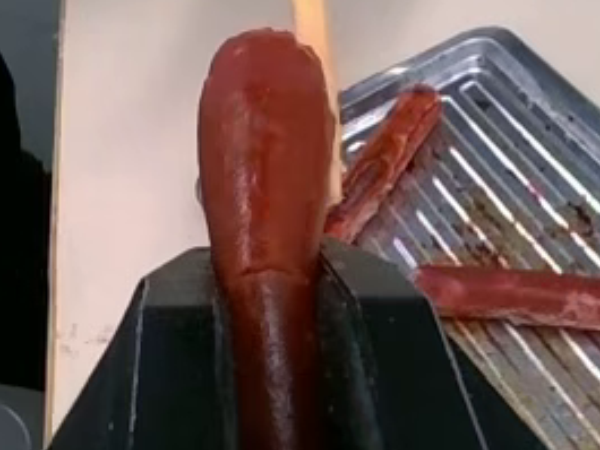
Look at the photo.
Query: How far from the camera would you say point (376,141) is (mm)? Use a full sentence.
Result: Point (376,141) appears at a camera distance of 317 millimetres.
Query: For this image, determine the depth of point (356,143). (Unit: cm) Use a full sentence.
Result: Point (356,143) appears at a camera distance of 33.0 centimetres.
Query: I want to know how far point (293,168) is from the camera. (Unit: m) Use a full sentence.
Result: The camera is separated from point (293,168) by 0.090 metres.
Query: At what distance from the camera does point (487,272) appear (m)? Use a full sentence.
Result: In this image, the depth of point (487,272) is roughly 0.280 metres.
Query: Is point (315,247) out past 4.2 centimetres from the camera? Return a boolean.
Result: true
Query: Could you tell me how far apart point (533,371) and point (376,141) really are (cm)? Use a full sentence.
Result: Going straight from point (533,371) to point (376,141) covers 9.4 centimetres.
